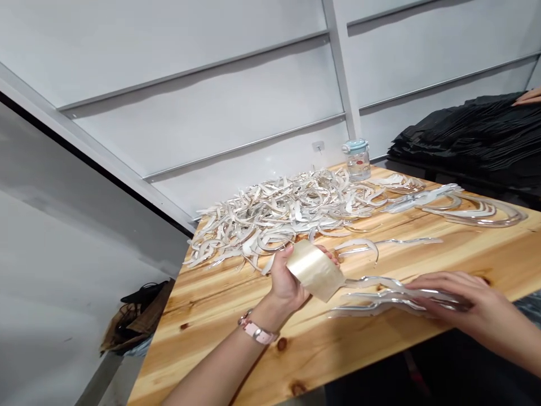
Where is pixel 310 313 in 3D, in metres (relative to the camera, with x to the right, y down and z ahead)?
(0.066, 0.238, 0.281)

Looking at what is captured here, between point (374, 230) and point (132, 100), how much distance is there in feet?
2.82

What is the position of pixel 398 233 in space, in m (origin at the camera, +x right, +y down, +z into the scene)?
(0.276, 0.086, 0.345)

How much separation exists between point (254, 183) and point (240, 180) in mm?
63

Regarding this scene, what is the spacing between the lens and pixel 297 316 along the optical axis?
286mm

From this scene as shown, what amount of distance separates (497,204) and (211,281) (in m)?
0.66

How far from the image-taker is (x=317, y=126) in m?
0.72

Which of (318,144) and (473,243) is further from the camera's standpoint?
(318,144)

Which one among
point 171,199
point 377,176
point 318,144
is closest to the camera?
point 377,176

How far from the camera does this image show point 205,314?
365 millimetres

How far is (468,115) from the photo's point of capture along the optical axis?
1.472ft

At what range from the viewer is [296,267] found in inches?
10.31

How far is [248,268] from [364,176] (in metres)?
0.56

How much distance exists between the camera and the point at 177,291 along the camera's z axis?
1.496 feet

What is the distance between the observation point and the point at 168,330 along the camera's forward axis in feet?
1.21

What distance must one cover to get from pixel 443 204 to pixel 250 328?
0.50m

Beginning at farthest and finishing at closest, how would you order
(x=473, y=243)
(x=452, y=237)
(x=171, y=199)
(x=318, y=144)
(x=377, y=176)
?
(x=171, y=199)
(x=318, y=144)
(x=377, y=176)
(x=452, y=237)
(x=473, y=243)

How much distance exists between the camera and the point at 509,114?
34.9 cm

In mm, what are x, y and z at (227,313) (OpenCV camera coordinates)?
(-76, 274, 346)

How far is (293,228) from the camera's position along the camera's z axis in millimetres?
465

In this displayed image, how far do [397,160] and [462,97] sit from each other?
18.20 inches

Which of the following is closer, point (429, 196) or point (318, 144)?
point (429, 196)

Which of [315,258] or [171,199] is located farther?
[171,199]
